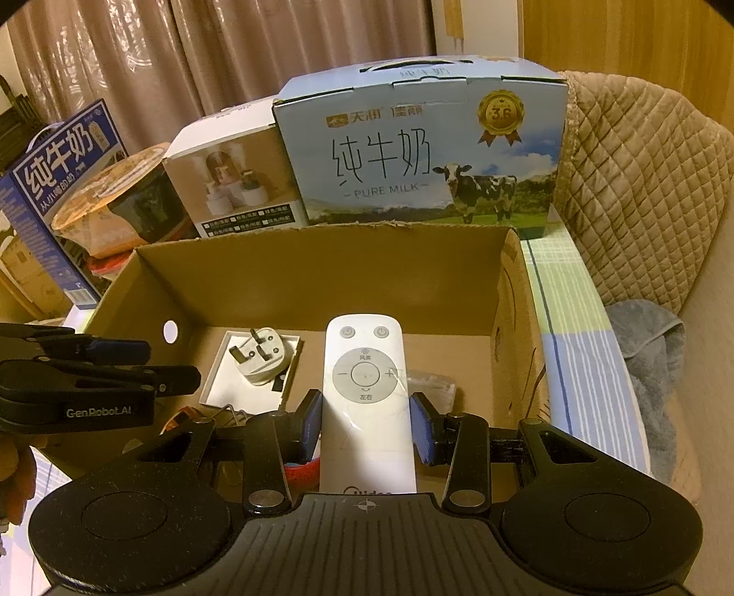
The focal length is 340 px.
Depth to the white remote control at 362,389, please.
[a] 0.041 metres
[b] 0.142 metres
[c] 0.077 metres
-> b
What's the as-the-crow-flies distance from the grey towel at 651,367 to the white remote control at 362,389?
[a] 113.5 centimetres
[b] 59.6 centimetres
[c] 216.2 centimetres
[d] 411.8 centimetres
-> b
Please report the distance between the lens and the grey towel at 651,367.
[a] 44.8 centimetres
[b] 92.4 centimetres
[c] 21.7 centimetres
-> a
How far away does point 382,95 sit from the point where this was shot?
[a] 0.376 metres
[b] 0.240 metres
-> b
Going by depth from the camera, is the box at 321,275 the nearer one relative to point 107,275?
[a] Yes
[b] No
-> a
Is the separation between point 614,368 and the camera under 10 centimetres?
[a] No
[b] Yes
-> a
